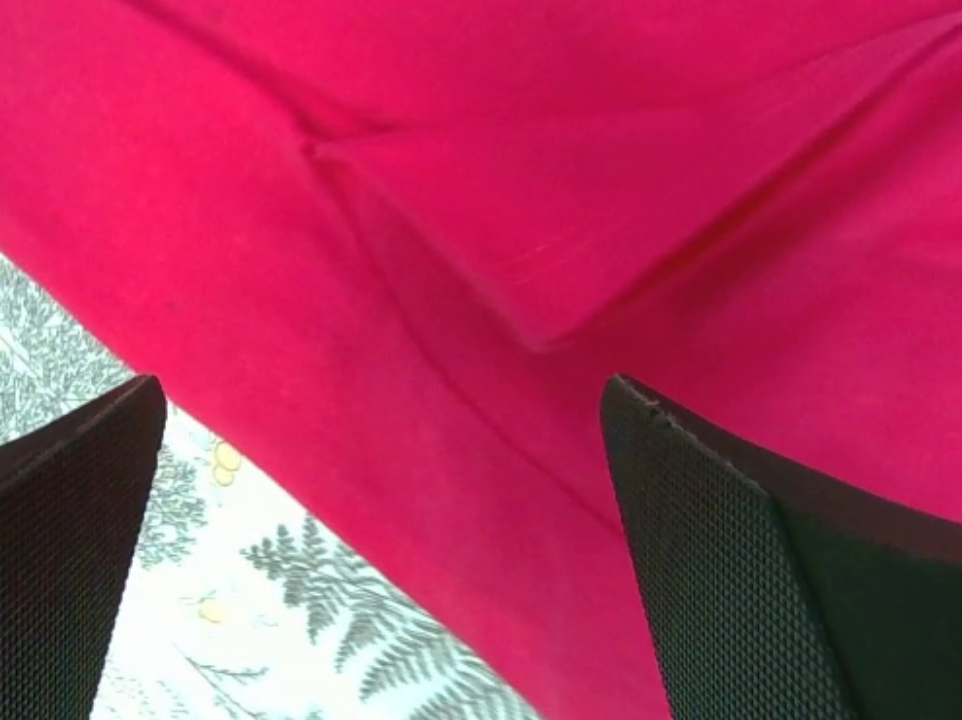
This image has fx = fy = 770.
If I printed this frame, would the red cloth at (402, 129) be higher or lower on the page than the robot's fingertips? Higher.
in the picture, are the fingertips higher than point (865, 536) Yes.
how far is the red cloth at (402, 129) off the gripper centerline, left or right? Right 5 millimeters.
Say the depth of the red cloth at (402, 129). 224 millimeters.
